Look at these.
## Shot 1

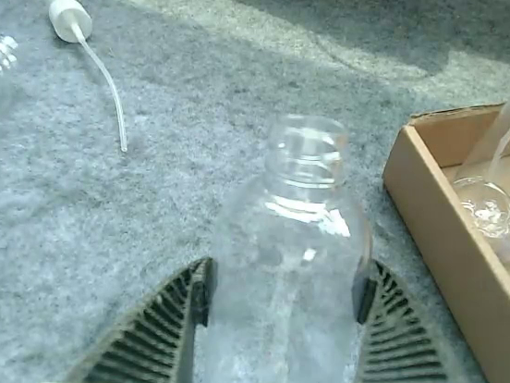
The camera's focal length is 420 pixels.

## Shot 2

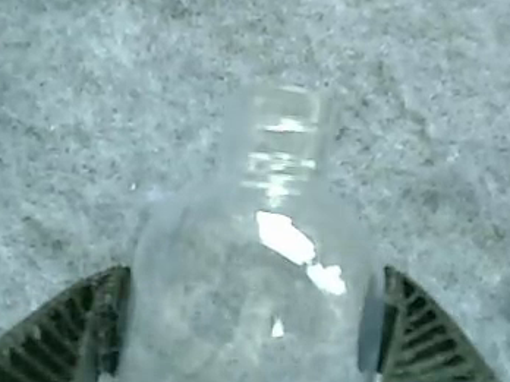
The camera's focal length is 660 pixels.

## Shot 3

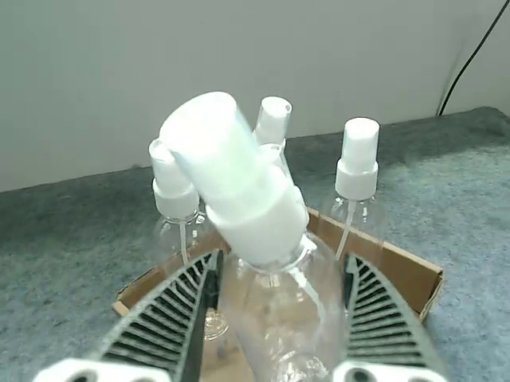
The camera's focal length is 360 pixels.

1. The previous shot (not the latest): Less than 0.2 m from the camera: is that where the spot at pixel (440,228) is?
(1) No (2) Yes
2
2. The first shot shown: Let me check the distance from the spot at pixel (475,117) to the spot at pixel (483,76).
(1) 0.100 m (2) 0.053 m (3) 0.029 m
1
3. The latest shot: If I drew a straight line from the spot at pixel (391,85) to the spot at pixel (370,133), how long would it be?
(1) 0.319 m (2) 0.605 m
1
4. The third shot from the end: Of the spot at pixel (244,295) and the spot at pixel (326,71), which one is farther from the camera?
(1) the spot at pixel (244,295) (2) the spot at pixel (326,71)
2
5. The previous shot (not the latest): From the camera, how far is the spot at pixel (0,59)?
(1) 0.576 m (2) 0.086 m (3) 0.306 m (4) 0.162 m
4
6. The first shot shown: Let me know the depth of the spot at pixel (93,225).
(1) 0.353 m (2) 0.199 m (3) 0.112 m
2
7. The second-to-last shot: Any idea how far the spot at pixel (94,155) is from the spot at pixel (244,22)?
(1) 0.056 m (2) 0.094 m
1
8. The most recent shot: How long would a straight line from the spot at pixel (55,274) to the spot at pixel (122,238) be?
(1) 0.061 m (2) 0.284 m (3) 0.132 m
1
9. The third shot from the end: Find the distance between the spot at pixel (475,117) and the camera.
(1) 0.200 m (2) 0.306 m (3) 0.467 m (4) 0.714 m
1
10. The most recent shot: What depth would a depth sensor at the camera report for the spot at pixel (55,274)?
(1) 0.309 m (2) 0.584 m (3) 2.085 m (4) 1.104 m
1
